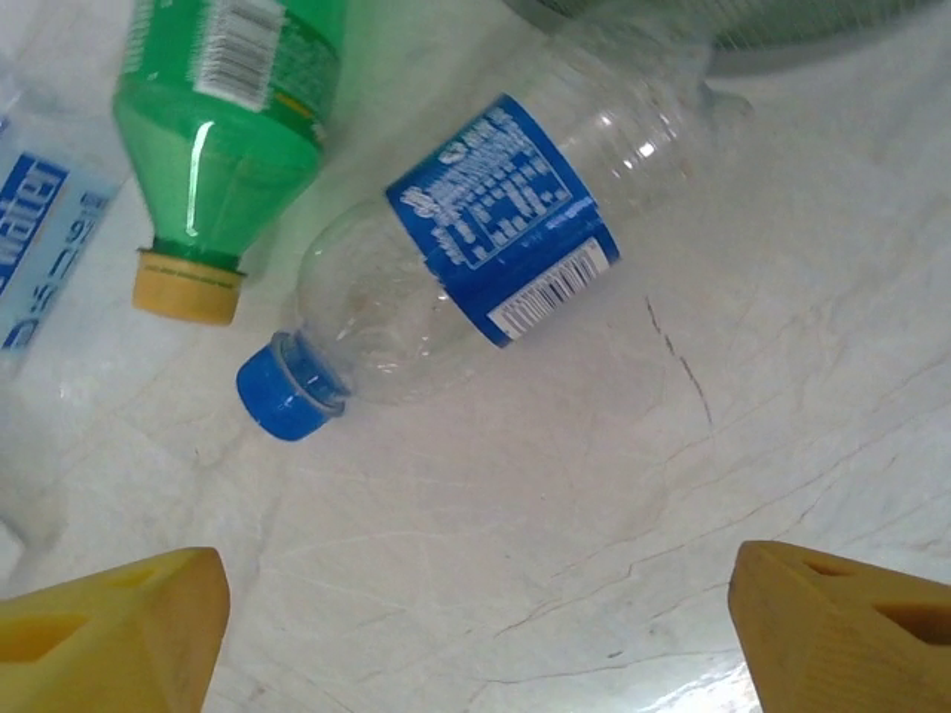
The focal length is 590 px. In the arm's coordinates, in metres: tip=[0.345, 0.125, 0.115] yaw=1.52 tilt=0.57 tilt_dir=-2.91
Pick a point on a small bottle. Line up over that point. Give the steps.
Small bottle: at (440, 271)
Spot straight below the gripper: (531, 490)
Gap right in the image ≈ -0.016 m
Gap up in the image ≈ 0.061 m
Image right, in the arm's axes = (cos(yaw), sin(yaw)) = (cos(1.52), sin(1.52)) = (0.051, 0.999)
Image up, in the arm's axes = (-sin(yaw), cos(yaw)) = (-0.999, 0.051)
Move = gap right · image right + gap up · image up = -0.016 · (0.051, 0.999) + 0.061 · (-0.999, 0.051) = (-0.062, -0.013) m
Goal = tip + move = (0.345, 0.125) + (-0.062, -0.013) = (0.283, 0.112) m
Length of the move = √((-0.062)² + (-0.013)²) = 0.063 m
Already lined up (within 0.02 m)? 0.063 ≥ 0.02, so no
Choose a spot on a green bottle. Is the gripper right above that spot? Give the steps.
Green bottle: at (226, 89)
Spot straight below the gripper: (531, 490)
Gap right in the image ≈ -0.075 m
Gap up in the image ≈ 0.114 m
Image right, in the arm's axes = (cos(yaw), sin(yaw)) = (cos(1.52), sin(1.52)) = (0.051, 0.999)
Image up, in the arm's axes = (-sin(yaw), cos(yaw)) = (-0.999, 0.051)
Move = gap right · image right + gap up · image up = -0.075 · (0.051, 0.999) + 0.114 · (-0.999, 0.051) = (-0.118, -0.069) m
Goal = tip + move = (0.345, 0.125) + (-0.118, -0.069) = (0.227, 0.056) m
Length of the move = √((-0.118)² + (-0.069)²) = 0.137 m
Lined up (within 0.02 m)? 0.137 ≥ 0.02, so no
